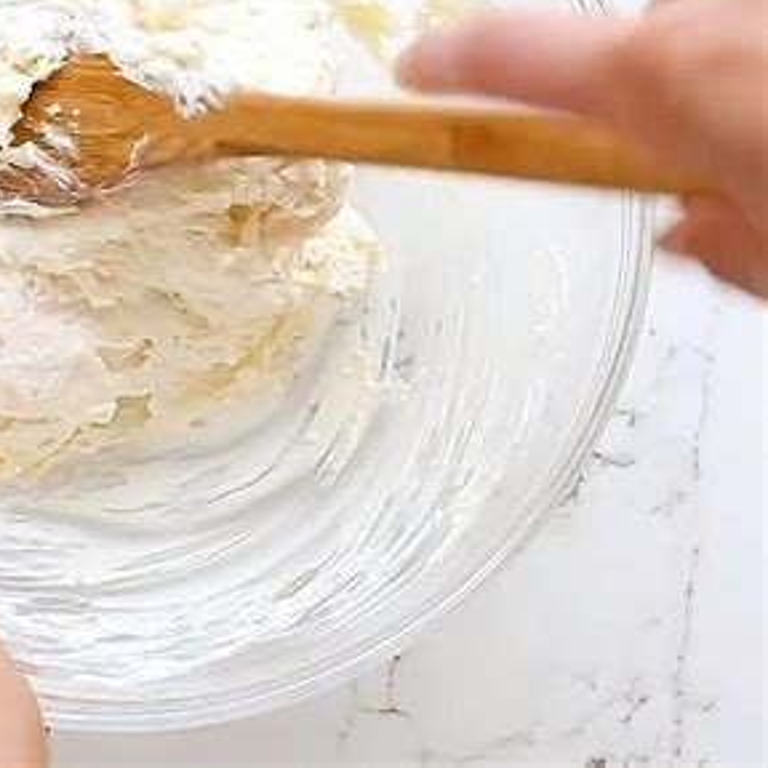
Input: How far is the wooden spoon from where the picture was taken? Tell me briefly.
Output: Approximately 28.4 inches.
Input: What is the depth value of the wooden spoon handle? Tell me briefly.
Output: 27.2 inches from the camera.
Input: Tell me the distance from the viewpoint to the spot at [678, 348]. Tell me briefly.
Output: Depth: 35.5 inches.
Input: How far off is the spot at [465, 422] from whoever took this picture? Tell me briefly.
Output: About 34.4 inches from the camera.
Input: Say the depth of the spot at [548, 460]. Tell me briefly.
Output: 33.3 inches from the camera.
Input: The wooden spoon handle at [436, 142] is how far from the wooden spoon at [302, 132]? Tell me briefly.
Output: Around 1.7 inches, point to point.
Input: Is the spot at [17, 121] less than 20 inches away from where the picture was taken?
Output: Nope.
